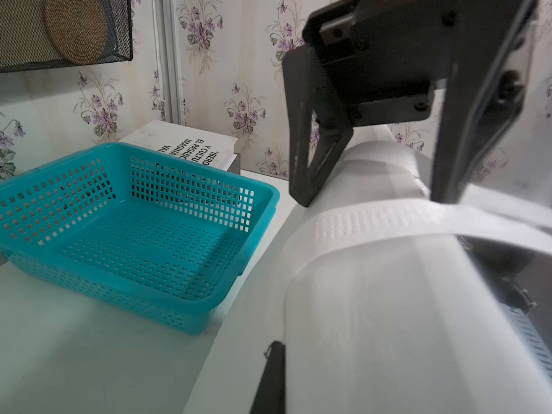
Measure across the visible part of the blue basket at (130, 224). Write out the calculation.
True span ≈ 26.1 cm
Opposite edges: (77, 291), (131, 145)
Apparent span = √((131 - 77)² + (291 - 145)²) = 156 px
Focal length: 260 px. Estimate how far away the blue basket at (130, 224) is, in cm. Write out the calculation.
Distance = focal length · true span / apparent span = 260 · 26.1 / 156 = 43.5 cm
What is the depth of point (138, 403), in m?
0.270
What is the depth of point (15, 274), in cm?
35.9
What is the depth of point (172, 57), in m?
0.683
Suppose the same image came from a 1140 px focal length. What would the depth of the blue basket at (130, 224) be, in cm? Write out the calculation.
Distance = focal length · true span / apparent span = 1140 · 26.1 / 156 = 190.7 cm
